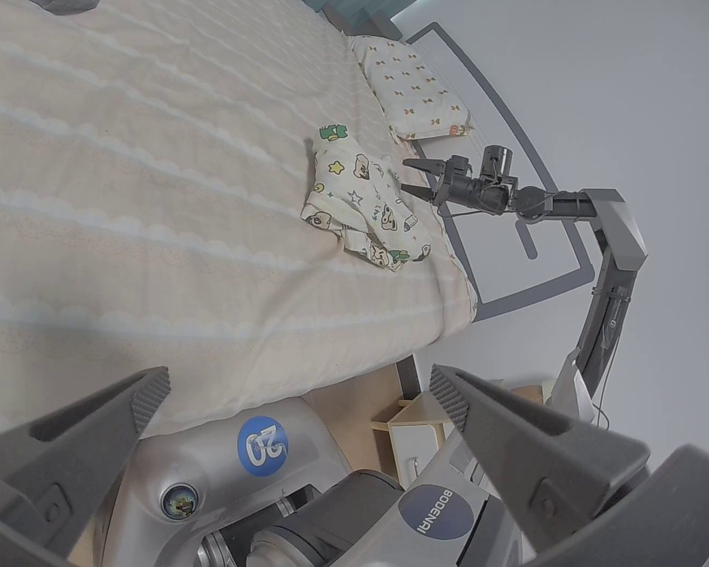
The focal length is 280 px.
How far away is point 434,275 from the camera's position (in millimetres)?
764

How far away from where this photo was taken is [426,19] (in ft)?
3.881

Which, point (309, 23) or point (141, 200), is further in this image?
point (309, 23)

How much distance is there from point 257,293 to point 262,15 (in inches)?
28.27

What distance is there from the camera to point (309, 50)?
2.074 ft

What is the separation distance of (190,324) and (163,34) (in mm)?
388

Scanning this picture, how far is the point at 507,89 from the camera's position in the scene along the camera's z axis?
100.5 centimetres

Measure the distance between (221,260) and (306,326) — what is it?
123mm

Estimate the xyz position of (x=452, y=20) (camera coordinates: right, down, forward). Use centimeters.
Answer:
(62.2, -138.4, 110.6)

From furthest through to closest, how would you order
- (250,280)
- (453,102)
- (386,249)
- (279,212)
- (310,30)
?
1. (453,102)
2. (310,30)
3. (386,249)
4. (279,212)
5. (250,280)

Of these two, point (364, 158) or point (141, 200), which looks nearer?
point (141, 200)

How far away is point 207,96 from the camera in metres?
0.272

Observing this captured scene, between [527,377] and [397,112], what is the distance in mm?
1109

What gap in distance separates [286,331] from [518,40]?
1.597 metres

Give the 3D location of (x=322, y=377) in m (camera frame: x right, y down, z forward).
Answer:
(-0.037, 0.116, 0.340)

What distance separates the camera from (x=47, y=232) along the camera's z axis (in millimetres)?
116

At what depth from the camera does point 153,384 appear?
3.20 inches

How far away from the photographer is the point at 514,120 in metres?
0.999

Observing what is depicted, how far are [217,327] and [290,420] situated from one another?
312 mm

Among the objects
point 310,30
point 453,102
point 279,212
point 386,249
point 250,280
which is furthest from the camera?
point 453,102

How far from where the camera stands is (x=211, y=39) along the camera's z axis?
0.987ft

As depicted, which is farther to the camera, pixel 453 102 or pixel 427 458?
pixel 453 102

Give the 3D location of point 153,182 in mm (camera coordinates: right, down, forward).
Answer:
(-177, -86, 196)
